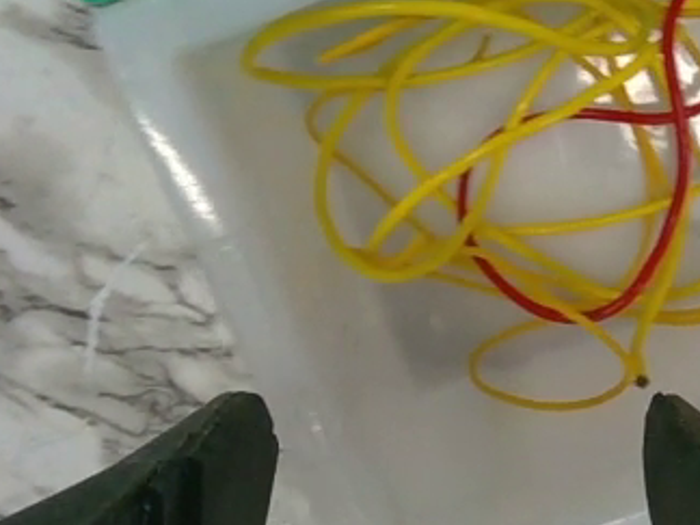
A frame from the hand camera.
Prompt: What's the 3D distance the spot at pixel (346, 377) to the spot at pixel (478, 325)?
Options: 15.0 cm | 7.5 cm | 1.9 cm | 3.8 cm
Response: 3.8 cm

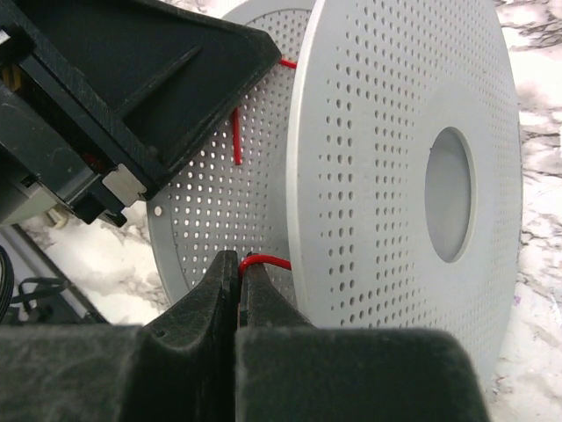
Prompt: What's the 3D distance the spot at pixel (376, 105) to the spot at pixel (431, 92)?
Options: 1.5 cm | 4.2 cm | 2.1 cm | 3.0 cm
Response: 4.2 cm

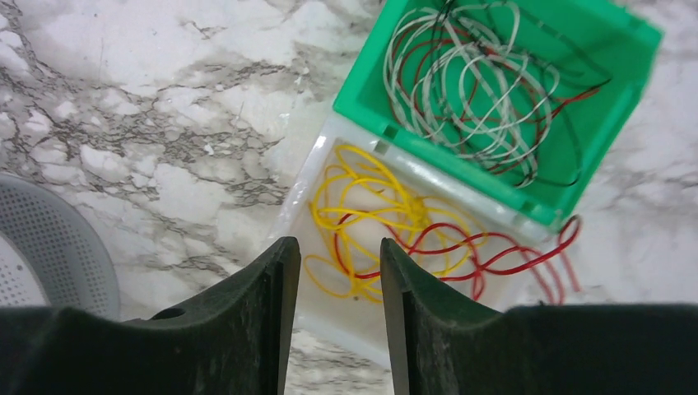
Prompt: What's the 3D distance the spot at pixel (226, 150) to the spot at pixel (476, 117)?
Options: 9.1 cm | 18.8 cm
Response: 18.8 cm

